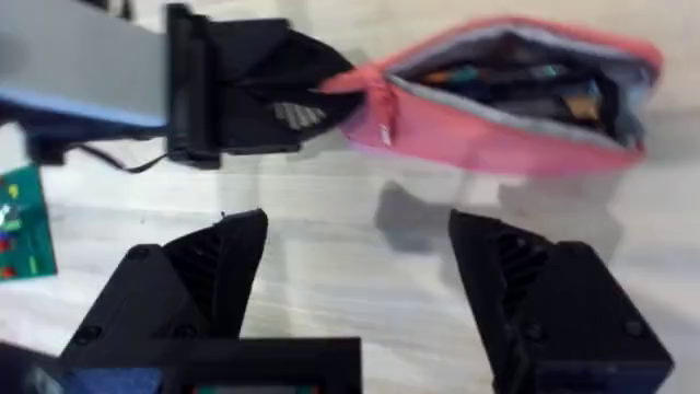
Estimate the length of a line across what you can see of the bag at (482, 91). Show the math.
Physical size ≈ 19.3 cm
Endpoints: (343, 74), (633, 110)
Size in pixels = √((633 − 343)² + (110 − 74)²) = 292 px
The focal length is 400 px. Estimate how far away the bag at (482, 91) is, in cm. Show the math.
Depth = focal length × physical size / size in pixels = 400 × 19.3 / 292 = 26.4 cm
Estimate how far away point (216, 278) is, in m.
0.139
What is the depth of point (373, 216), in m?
0.377
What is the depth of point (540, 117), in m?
0.287
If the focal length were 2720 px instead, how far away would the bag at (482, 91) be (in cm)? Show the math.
Depth = focal length × physical size / size in pixels = 2720 × 19.3 / 292 = 179.8 cm
